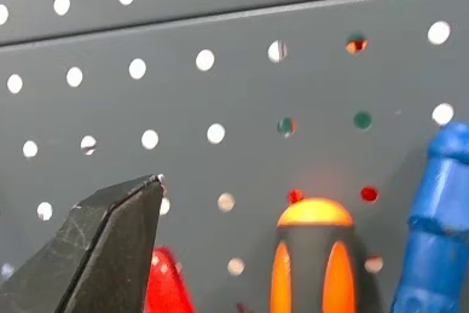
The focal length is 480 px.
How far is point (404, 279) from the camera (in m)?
0.147
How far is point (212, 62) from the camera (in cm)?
17.1
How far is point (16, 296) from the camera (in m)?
0.064
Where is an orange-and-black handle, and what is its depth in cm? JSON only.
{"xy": [308, 299], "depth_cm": 15.4}
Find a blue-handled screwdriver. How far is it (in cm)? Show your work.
Position in the image: (436, 276)
Endpoints: (400, 275), (460, 290)
Size in the image = √((460 - 400)² + (290 - 275)²) = 62 px
True size ≈ 1.8 cm
Depth = focal length · true size / size in the image = 480 · 1.8 / 62 = 13.9 cm
